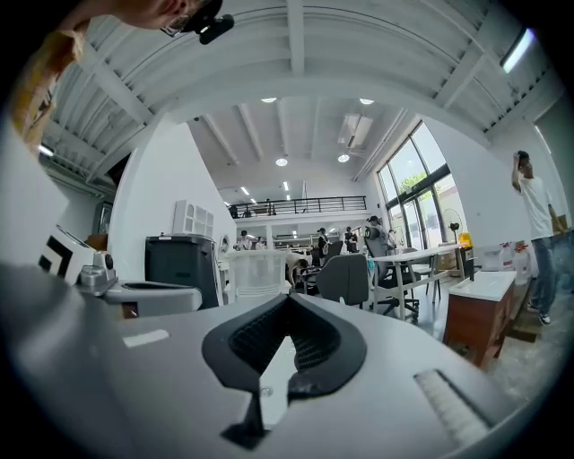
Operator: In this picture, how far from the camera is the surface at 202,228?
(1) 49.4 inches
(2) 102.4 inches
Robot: 2
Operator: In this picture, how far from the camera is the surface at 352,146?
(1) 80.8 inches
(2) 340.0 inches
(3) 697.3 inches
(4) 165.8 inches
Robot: 4
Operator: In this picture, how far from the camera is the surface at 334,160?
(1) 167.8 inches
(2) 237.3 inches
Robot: 2
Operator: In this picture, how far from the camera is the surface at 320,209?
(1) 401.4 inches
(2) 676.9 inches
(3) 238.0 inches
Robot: 3
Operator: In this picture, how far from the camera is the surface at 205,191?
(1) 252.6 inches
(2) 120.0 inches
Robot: 2
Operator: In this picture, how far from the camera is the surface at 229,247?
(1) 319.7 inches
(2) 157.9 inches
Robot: 2
